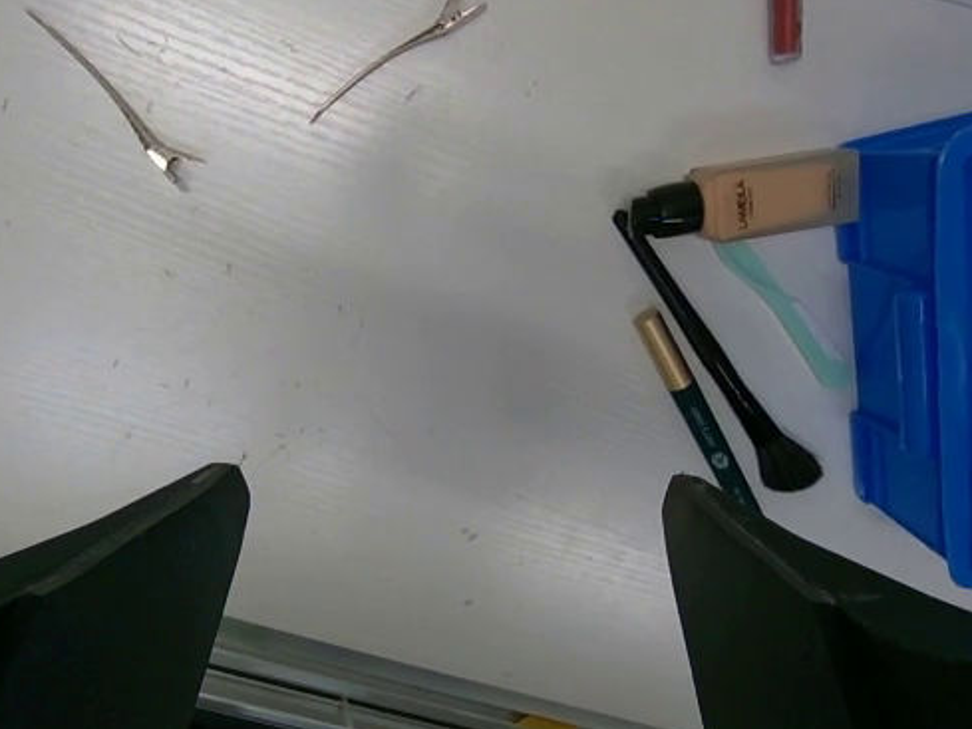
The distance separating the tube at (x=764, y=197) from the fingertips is 24.5 cm.
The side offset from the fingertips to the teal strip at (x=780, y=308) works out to 15.0 cm to the right.
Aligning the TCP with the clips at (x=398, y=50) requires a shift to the left.
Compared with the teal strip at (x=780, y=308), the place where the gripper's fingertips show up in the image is lower.
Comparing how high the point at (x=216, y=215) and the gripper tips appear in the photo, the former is higher.
